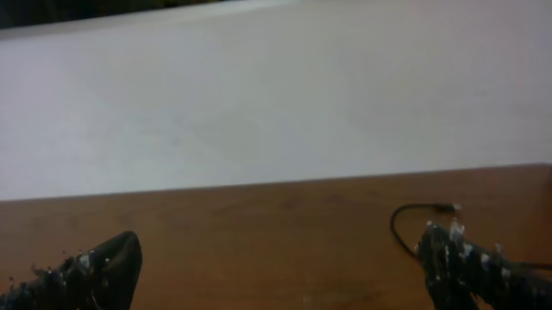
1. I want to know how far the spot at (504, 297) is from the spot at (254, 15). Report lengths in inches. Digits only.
21.6
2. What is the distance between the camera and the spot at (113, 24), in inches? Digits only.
21.1
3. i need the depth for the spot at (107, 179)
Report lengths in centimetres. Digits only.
65.5
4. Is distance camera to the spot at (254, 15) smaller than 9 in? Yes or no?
no
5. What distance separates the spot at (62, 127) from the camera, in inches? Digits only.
24.1
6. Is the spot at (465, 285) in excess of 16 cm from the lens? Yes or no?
no
